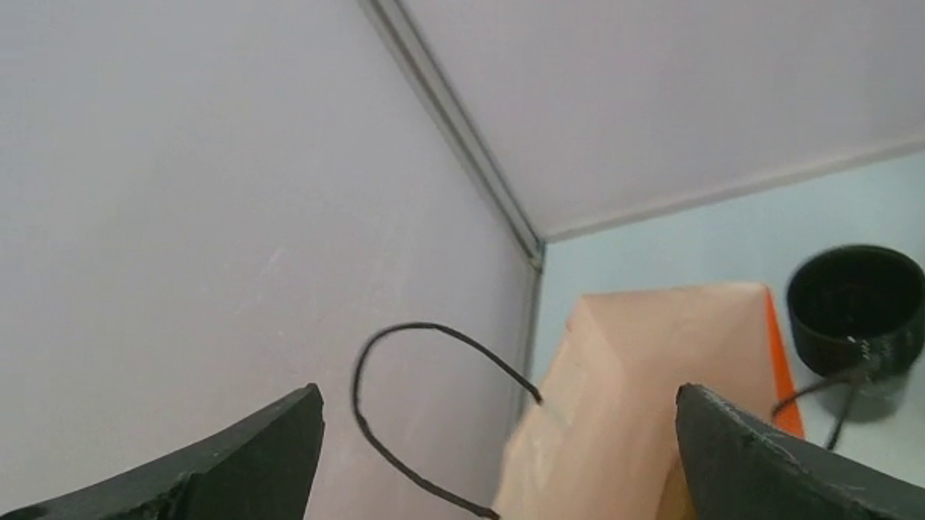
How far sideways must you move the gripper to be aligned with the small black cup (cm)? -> Right 27.9 centimeters.
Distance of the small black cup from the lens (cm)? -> 47.3 centimeters.
